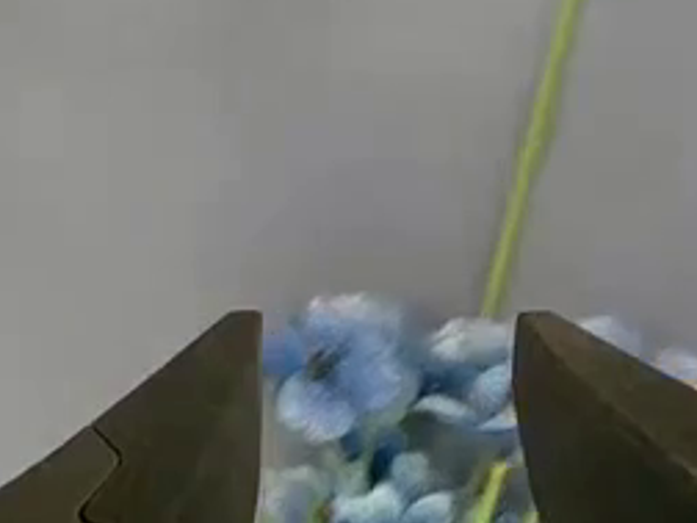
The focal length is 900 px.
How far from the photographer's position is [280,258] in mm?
262

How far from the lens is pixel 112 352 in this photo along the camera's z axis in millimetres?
278

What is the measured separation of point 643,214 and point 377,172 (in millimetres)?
73

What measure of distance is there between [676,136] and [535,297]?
0.05 metres

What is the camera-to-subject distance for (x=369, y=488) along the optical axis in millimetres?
197

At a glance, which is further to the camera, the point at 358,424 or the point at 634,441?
the point at 358,424

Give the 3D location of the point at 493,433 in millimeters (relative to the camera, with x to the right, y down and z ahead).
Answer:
(30, 35, 190)

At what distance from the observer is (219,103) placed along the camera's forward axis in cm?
28.2

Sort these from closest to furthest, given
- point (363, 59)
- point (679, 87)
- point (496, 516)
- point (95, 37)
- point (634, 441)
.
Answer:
1. point (634, 441)
2. point (496, 516)
3. point (679, 87)
4. point (363, 59)
5. point (95, 37)

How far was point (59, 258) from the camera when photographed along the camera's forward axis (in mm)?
294

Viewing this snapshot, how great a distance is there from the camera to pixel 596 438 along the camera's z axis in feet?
0.28

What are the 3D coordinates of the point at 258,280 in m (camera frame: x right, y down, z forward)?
(-0.026, 0.005, 0.263)

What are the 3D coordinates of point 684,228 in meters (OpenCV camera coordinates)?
(0.082, -0.008, 0.220)

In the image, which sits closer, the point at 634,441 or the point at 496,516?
the point at 634,441

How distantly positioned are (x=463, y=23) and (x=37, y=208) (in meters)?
0.15

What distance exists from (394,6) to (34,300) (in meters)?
0.15

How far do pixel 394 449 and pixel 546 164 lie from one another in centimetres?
8.7

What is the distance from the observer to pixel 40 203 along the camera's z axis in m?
0.30

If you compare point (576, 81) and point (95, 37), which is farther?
point (95, 37)

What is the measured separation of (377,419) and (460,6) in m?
0.12

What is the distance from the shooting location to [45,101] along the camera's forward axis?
31.1cm

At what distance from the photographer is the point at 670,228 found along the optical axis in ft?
0.72

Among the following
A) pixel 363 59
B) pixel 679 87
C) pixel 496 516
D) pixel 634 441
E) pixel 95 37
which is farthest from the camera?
pixel 95 37
